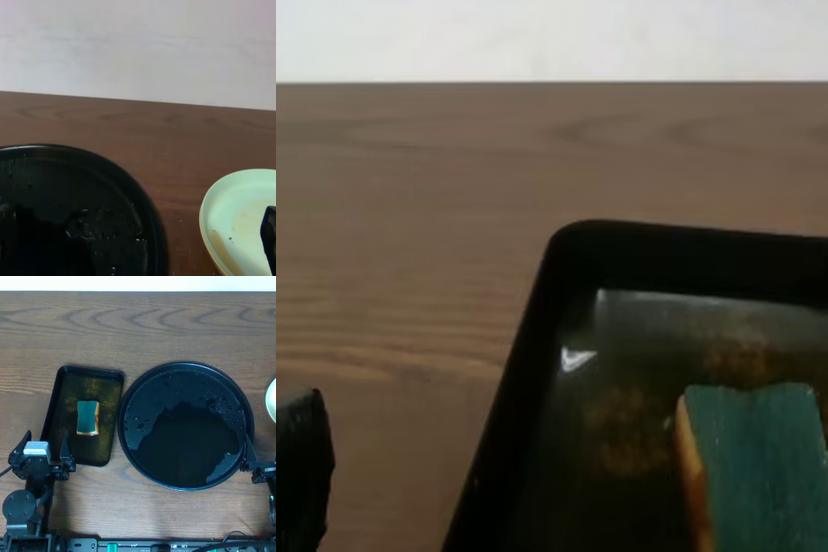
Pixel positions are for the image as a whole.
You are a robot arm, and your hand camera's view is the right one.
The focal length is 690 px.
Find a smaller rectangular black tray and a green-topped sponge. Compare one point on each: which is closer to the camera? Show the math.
Smaller rectangular black tray: pixel (738, 252), depth ≈ 34.5 cm
Green-topped sponge: pixel (772, 470), depth ≈ 23.9 cm
Depths: 23.9 < 34.5
Closer: green-topped sponge
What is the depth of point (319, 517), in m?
0.10
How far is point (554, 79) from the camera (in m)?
0.60
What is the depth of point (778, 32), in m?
0.58
